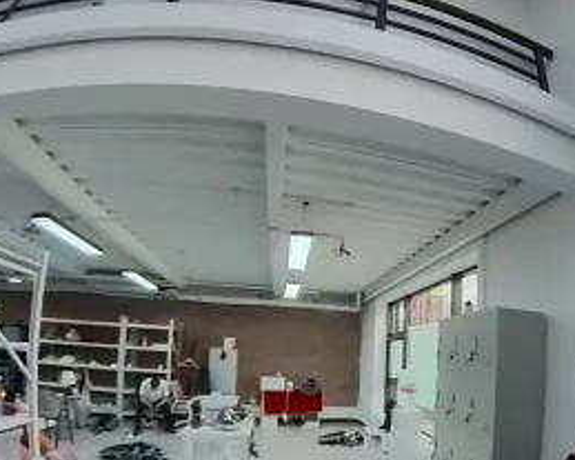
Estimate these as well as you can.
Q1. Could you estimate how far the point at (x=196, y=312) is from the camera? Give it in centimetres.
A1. ~614.8 centimetres

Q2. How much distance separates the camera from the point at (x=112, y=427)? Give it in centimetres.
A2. ~499.2 centimetres

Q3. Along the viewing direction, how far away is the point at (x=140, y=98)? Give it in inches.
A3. ~70.3 inches

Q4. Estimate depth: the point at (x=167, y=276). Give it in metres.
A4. ~5.880 metres

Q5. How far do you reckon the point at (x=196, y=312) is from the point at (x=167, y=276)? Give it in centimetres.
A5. ~83.3 centimetres

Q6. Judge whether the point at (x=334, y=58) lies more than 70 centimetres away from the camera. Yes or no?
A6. yes

